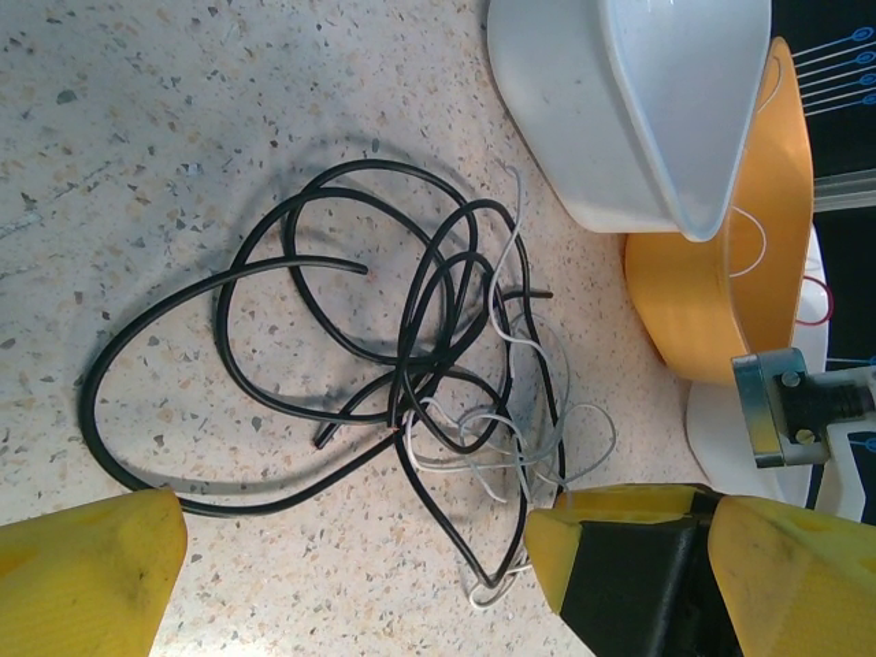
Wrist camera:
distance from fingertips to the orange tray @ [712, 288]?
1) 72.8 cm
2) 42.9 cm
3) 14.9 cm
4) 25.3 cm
4
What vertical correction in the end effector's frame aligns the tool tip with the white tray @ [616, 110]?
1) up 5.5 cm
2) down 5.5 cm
1
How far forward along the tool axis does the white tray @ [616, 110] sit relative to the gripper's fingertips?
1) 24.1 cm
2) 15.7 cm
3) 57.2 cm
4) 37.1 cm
2
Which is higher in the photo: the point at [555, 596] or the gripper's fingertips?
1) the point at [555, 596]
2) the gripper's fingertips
2
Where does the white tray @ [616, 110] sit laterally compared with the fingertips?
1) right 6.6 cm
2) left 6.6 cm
1
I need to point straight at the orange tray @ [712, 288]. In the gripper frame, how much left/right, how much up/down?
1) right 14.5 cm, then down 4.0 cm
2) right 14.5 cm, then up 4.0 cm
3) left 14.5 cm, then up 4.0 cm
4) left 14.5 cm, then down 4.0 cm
1
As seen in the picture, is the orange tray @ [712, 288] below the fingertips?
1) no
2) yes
1
